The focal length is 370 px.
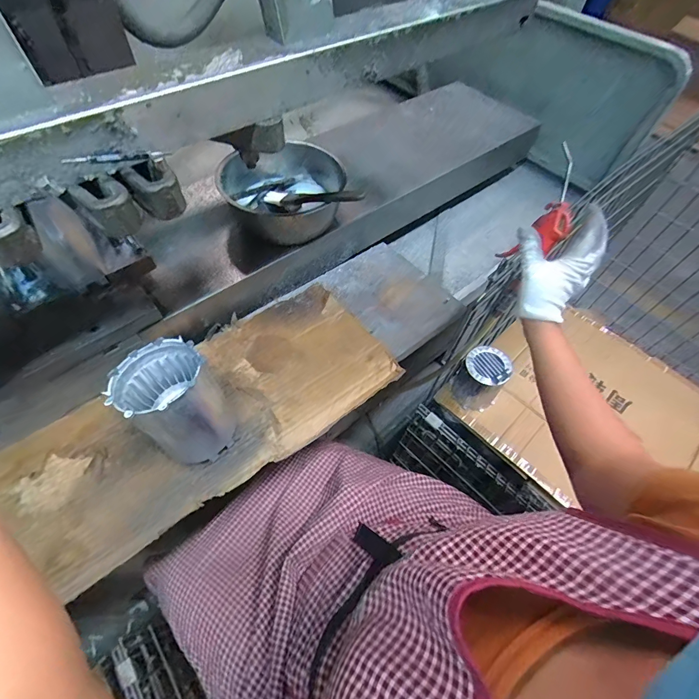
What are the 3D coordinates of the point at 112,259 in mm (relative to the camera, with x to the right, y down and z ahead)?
(-295, -112, 464)

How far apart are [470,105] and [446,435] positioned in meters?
0.746

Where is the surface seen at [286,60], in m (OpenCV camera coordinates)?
(-0.051, -0.234, 0.302)

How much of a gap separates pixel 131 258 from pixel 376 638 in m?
0.478

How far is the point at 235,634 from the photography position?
0.470 metres

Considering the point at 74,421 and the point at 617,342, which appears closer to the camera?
the point at 74,421

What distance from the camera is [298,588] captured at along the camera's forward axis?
479mm

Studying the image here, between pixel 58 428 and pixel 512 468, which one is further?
pixel 512 468

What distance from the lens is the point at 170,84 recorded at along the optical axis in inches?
10.53

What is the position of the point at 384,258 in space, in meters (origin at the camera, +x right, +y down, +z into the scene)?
(0.062, -0.162, 0.662)

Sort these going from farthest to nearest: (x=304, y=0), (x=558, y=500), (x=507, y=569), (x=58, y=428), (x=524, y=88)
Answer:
1. (x=524, y=88)
2. (x=558, y=500)
3. (x=58, y=428)
4. (x=304, y=0)
5. (x=507, y=569)

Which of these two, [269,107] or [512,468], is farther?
[512,468]

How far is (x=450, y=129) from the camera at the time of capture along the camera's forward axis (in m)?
0.820

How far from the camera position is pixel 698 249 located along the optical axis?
3.533ft

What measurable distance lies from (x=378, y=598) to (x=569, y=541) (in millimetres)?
152

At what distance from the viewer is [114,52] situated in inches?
23.84

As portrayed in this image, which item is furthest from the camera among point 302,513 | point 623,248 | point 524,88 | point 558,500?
point 623,248

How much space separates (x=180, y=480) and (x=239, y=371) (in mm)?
155

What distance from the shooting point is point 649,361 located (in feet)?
2.768

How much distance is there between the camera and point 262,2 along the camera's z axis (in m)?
0.302

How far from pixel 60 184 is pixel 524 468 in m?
0.782

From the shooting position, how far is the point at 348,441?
4.157 feet

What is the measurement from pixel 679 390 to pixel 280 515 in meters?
0.862
